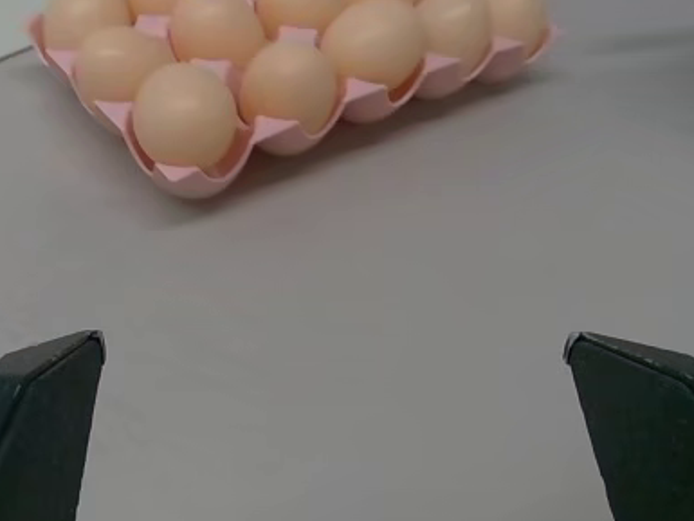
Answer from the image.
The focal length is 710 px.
Prompt: Locate the pink egg carton and estimate the distance from the camera (centimeters). Return JSON.
Response: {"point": [206, 179], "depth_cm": 25.9}

Prompt: Which of point 145,145 and point 428,22 is at the front, depth-wise? Return JSON.
Response: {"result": "point 145,145"}

